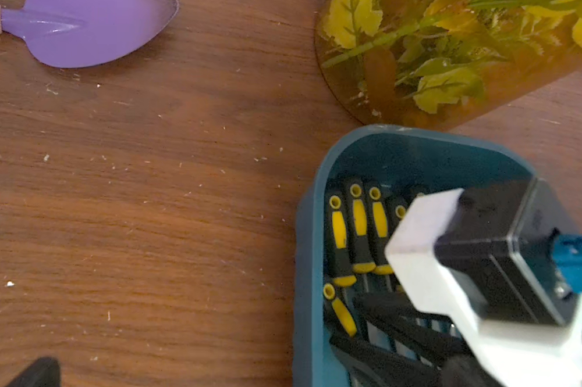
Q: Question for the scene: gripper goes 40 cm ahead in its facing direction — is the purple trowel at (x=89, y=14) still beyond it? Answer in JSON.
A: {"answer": false}
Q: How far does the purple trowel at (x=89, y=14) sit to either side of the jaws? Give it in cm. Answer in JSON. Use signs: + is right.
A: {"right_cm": -11.2}
